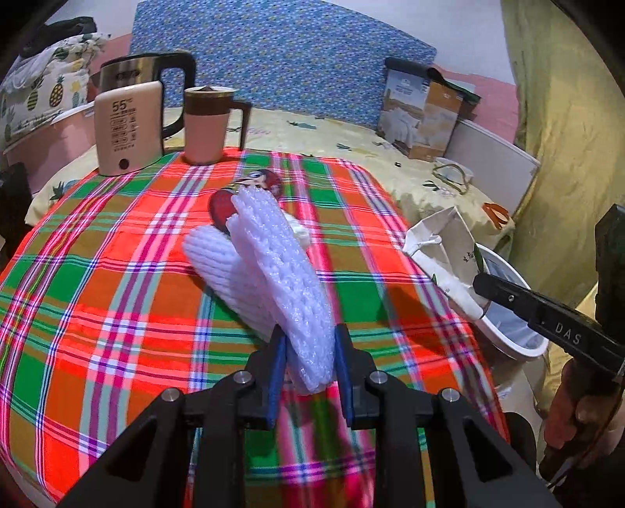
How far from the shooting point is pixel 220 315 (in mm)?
173

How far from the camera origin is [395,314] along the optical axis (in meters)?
0.212

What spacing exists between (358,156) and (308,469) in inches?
36.55

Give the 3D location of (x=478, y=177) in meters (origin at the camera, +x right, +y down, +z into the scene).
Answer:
(0.946, -0.514, 1.027)

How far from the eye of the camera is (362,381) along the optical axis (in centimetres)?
8.0

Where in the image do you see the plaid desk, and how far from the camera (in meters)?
[117,274], 0.171 meters

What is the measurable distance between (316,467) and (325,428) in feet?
0.091

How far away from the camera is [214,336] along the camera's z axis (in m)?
0.159

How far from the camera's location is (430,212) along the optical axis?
0.699 meters

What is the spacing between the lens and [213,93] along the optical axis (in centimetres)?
27.9

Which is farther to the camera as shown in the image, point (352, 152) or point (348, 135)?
point (348, 135)

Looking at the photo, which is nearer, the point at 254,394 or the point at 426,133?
the point at 254,394

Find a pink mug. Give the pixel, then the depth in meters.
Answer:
[205, 125], 0.312 meters

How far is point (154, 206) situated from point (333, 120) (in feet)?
4.562

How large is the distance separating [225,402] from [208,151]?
40.1cm

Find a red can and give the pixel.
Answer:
(219, 205)

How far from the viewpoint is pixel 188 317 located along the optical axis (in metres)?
0.163

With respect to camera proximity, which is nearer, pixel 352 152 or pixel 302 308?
pixel 302 308

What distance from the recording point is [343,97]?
121.0 cm

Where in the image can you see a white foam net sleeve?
(281,270)

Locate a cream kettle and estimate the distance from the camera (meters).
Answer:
[127, 133], 0.263 meters

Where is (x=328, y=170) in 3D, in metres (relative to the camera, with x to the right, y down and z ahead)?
(0.037, -0.189, 0.430)
